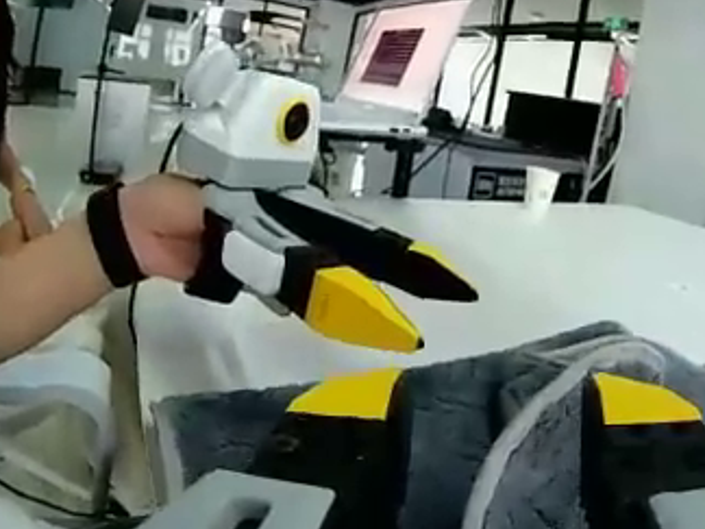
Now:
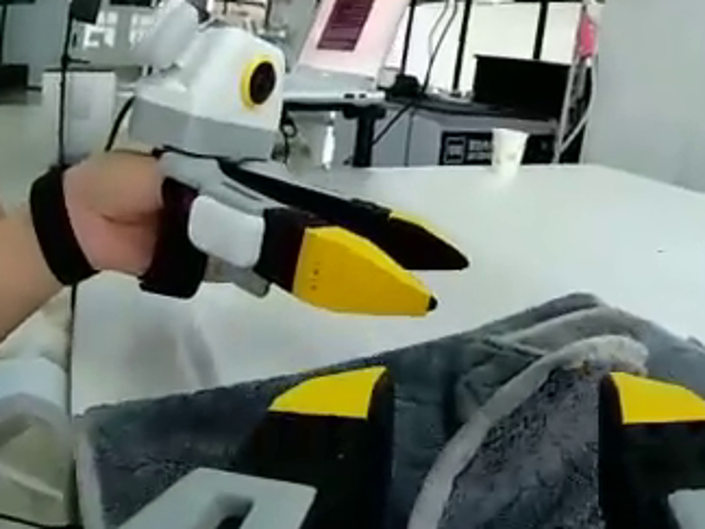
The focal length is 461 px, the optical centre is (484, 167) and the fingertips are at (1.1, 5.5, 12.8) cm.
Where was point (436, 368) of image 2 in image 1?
[478, 379]
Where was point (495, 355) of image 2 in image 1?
[534, 367]
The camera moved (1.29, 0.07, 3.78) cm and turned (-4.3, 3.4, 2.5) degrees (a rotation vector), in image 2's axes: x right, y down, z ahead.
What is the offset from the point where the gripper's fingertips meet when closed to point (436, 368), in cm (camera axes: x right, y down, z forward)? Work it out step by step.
In image 1: (478, 379)
Lens distortion: too large to triangulate
Estimated depth ~ 23.9 cm
Right of the camera ~ -2.7 cm
Down from the camera ~ 11.3 cm
From the fingertips = (right, down, depth) - fingertips = (-2.7, 11.3, 23.9) - (1.1, 5.5, 12.8) = (-3.8, 5.8, 11.1) cm
If I closed now, would that point be between the fingertips? no
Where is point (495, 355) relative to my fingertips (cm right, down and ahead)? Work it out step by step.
In image 1: (534, 367)
Lens distortion: too large to triangulate
Estimated depth ~ 22.1 cm
Right of the camera ~ 0.5 cm
Down from the camera ~ 9.6 cm
From the fingertips = (right, down, depth) - fingertips = (0.5, 9.6, 22.1) - (1.1, 5.5, 12.8) = (-0.6, 4.1, 9.3) cm
If I closed now, would that point be between the fingertips? no
